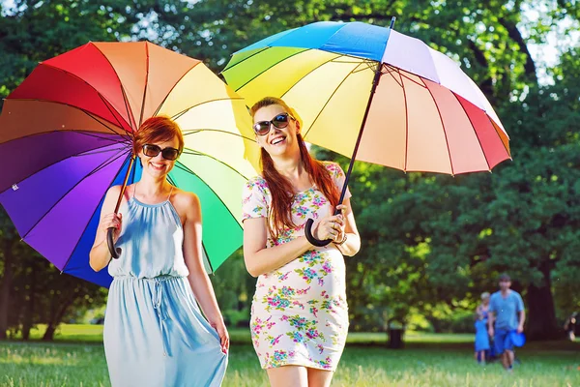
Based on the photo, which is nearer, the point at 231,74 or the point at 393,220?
the point at 231,74

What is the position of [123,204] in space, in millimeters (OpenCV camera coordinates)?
(-913, 61, 4914)

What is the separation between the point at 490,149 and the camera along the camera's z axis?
6.12 m

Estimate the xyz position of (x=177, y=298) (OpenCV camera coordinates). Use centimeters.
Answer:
(-60, 56, 478)

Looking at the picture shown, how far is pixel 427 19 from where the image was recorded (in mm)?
23562

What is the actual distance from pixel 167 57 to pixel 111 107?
0.53m

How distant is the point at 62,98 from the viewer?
5.99m

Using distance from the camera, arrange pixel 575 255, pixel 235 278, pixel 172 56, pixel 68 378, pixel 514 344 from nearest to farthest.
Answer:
pixel 172 56, pixel 68 378, pixel 514 344, pixel 575 255, pixel 235 278

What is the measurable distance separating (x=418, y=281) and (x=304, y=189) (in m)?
26.9

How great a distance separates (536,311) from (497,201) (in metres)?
8.06

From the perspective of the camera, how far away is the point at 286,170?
186 inches

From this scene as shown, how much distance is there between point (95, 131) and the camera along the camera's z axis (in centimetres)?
603

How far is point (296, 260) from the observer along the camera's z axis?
177 inches

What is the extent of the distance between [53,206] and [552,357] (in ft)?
62.7

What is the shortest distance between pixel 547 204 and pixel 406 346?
34.9ft

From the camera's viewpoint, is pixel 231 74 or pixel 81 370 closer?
pixel 231 74

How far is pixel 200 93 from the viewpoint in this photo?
5727 millimetres

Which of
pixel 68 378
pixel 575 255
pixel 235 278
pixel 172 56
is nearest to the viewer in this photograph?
pixel 172 56

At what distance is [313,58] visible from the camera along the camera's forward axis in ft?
20.1

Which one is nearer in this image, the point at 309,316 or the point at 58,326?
the point at 309,316

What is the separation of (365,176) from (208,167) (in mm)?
22349

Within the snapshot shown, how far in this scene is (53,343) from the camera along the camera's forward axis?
23375 millimetres

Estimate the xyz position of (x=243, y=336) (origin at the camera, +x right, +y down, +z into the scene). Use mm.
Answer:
(-1951, 5933, 37344)
